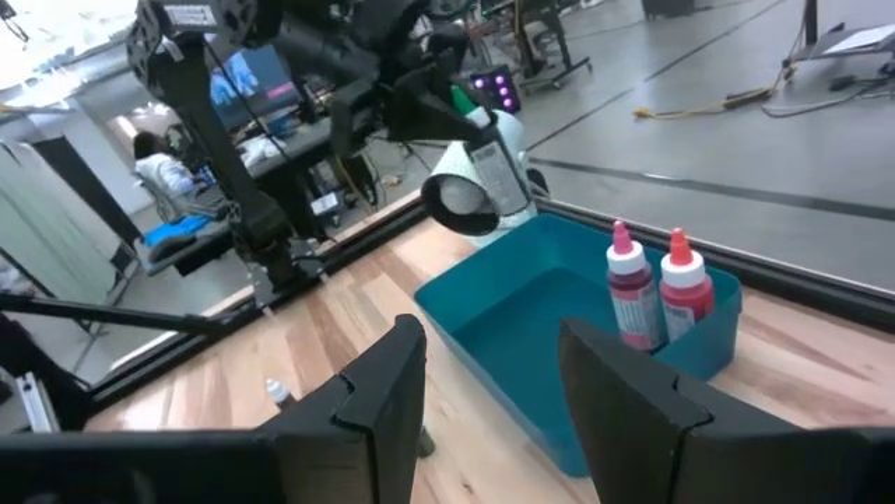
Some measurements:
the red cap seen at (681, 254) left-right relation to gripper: right
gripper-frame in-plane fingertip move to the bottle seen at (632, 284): right by 134 millimeters; down by 93 millimeters
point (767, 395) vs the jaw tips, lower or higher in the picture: lower
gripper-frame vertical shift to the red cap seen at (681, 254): down by 56 millimeters
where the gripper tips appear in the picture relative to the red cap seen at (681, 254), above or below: below
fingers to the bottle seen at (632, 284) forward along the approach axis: 232 millimeters
